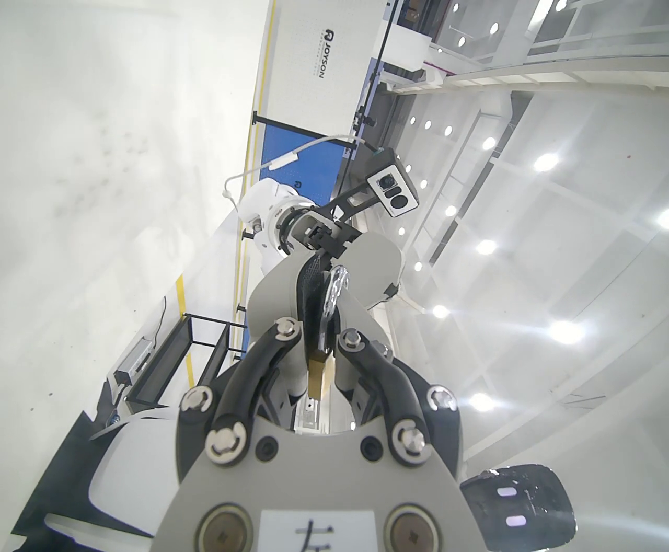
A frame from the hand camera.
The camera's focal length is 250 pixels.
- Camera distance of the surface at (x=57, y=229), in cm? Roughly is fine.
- I'd estimate 17 cm.
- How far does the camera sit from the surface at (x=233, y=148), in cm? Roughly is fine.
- Around 53 cm.
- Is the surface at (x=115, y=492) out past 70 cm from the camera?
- No.
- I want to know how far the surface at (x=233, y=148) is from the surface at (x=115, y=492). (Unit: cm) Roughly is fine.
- Estimated: 65 cm.
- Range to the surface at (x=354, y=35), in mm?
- About 2224 mm from the camera.
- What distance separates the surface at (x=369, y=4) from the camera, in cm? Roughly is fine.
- The camera is 206 cm from the surface at (x=369, y=4).
